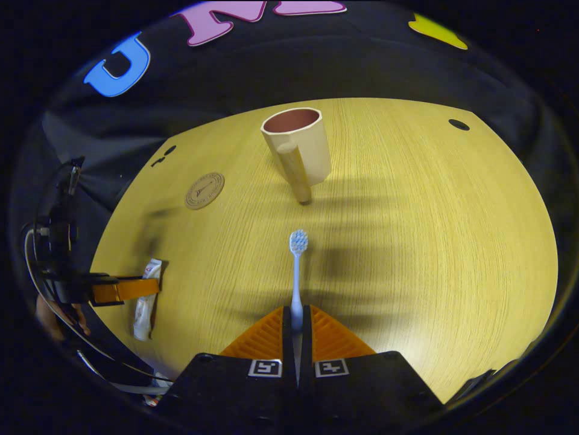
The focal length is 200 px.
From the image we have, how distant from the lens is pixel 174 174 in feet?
1.410

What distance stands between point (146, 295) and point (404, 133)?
54.4cm

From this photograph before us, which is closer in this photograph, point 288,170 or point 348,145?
point 288,170

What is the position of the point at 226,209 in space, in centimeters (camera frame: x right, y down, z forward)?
(-10.0, -1.4, 29.7)

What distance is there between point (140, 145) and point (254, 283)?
2.823 ft

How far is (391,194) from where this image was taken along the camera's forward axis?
229mm

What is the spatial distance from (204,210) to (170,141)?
559mm

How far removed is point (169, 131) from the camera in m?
0.604

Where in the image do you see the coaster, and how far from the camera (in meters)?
(204, 190), 0.348 meters

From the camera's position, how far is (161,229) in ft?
1.066

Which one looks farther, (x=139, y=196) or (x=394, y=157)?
(x=139, y=196)

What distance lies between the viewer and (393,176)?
243 millimetres

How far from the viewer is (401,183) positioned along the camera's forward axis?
0.233 meters

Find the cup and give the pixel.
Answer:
(296, 145)

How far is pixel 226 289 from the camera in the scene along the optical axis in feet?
0.714

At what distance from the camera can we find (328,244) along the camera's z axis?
0.707ft

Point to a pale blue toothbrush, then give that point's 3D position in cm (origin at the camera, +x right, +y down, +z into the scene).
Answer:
(297, 308), at (0.6, 7.4, 12.6)

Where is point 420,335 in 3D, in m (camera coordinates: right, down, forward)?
(0.131, 0.133, 0.126)

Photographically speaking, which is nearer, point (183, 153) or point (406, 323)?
point (406, 323)

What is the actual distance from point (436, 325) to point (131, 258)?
535 millimetres
